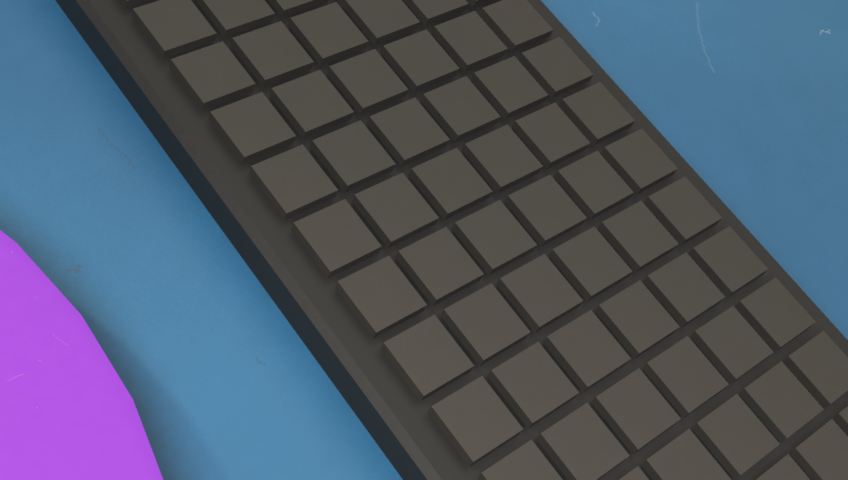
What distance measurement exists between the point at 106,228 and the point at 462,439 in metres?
0.103

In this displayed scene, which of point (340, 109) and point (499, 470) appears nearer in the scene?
point (499, 470)

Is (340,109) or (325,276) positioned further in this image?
(340,109)

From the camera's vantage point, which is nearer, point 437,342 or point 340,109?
point 437,342

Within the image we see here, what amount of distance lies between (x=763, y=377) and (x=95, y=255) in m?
0.171

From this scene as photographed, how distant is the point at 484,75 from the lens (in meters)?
0.341

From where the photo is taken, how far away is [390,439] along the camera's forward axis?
278 mm

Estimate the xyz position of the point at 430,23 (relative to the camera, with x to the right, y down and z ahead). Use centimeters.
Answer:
(0.2, -6.3, 35.0)

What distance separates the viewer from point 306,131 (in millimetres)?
311

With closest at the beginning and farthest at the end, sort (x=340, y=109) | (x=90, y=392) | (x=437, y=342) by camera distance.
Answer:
(x=90, y=392)
(x=437, y=342)
(x=340, y=109)

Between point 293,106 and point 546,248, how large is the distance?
3.00 inches

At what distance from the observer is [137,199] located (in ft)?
1.000

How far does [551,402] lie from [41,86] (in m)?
0.156

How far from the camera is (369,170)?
310mm

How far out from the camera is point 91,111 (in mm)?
316

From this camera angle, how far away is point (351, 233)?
0.297m

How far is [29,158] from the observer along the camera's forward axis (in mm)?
302

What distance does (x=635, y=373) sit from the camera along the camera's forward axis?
29.8cm

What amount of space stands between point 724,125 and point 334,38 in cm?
13.3

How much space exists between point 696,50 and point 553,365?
0.154 meters

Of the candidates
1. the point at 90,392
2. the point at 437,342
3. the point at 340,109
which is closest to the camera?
the point at 90,392

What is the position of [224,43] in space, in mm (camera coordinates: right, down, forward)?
(-53, -52, 319)

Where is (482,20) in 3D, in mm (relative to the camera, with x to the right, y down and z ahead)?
(17, -65, 353)
